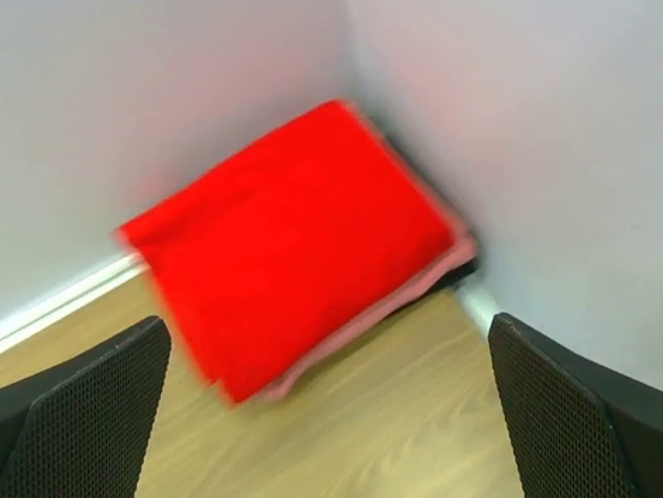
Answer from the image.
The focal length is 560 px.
Question: what depth is the red t-shirt located at (x=295, y=246) at
(A) 1800 millimetres
(B) 925 millimetres
(C) 475 millimetres
Answer: C

Question: Depth reading at the salmon-pink t-shirt located at (x=380, y=315)?
(A) 332 millimetres
(B) 474 millimetres
(C) 677 millimetres
(D) 967 millimetres
Answer: B

Question: Find the depth of pixel (x=45, y=124).
(A) 434 millimetres
(B) 201 millimetres
(C) 93 millimetres
(D) 43 millimetres
Answer: A

